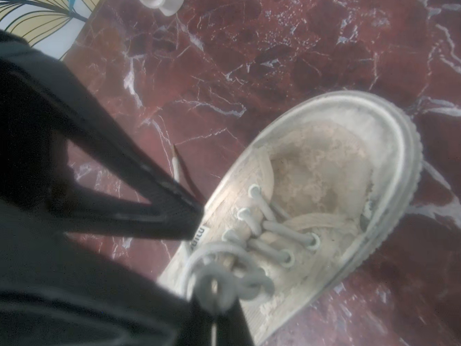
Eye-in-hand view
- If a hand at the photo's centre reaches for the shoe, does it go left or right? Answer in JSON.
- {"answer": "right"}
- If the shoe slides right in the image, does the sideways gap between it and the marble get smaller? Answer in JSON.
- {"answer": "yes"}
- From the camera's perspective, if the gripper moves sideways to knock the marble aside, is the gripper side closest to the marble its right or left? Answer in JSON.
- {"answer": "right"}
